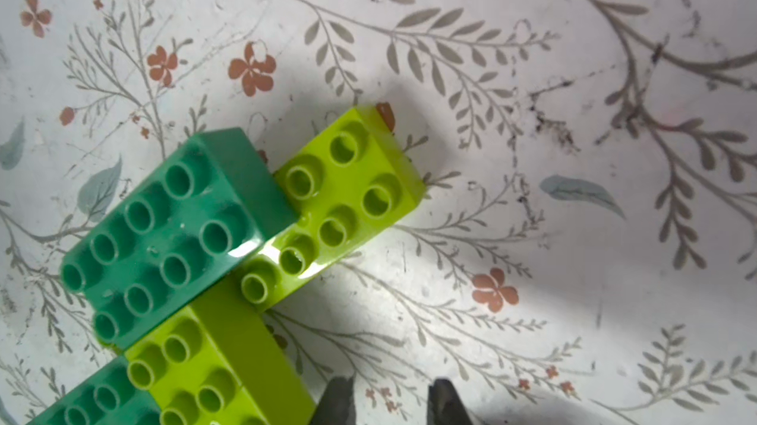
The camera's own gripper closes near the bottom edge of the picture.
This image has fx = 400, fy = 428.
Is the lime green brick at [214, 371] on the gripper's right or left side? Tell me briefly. Left.
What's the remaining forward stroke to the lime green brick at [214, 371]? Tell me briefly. About 1.4 centimetres.
